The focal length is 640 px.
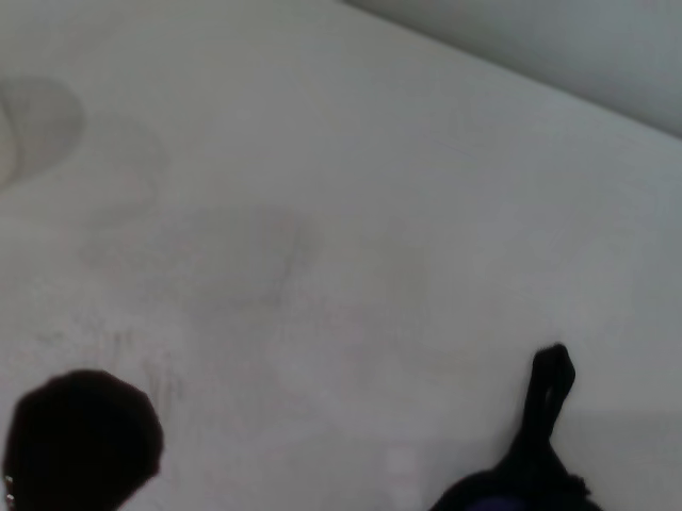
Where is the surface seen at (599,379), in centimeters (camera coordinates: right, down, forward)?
(11.8, 5.8, 30.6)

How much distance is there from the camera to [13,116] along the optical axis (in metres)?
0.378

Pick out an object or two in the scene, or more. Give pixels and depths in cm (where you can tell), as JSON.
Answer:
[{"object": "rag", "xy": [501, 500]}, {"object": "stain", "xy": [80, 442], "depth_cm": 28.1}, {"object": "strap", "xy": [552, 389], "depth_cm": 30.2}]

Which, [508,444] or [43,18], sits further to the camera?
[43,18]

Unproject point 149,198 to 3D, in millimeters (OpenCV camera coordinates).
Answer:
(-107, -32, 351)

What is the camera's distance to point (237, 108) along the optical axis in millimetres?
388

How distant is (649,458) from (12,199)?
13.36 inches

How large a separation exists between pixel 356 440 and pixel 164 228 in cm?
14.9

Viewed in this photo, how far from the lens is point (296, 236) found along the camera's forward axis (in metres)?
0.342

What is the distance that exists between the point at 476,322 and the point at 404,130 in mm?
130

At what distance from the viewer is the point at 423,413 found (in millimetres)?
294

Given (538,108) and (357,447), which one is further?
(538,108)

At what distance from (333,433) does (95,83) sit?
258 mm

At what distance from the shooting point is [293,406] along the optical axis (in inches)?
11.55

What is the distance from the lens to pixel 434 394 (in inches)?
11.78

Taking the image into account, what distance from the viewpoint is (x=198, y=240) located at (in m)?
0.338

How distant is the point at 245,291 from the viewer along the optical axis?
1.061 ft
